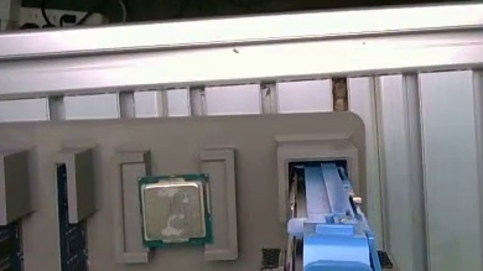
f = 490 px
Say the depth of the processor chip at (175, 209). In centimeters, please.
Its depth is about 25.7 centimeters.
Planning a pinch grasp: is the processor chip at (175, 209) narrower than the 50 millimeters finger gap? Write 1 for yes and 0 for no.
1
